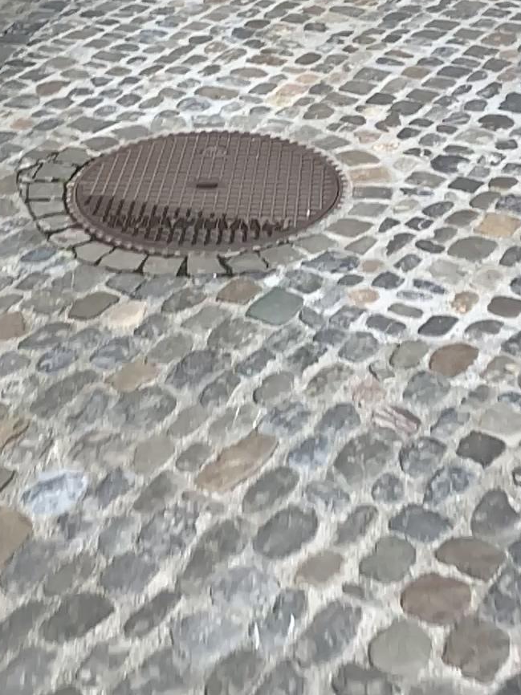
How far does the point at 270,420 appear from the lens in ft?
7.99

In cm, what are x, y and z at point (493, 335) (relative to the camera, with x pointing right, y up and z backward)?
(47, 3, -267)

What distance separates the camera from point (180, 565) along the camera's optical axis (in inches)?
82.6

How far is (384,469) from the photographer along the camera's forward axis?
2306 mm

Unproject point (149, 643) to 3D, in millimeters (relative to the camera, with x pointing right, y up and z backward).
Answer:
(-166, -437, -1955)

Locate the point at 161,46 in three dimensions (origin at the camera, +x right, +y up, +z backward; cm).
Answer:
(-33, 100, -417)

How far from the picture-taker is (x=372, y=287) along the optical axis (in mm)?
2841

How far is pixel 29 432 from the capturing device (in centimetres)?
241

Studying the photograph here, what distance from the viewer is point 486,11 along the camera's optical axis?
439 cm

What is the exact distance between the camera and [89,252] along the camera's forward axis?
9.88 feet

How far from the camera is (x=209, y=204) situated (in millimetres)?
3186

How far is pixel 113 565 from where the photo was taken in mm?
2099
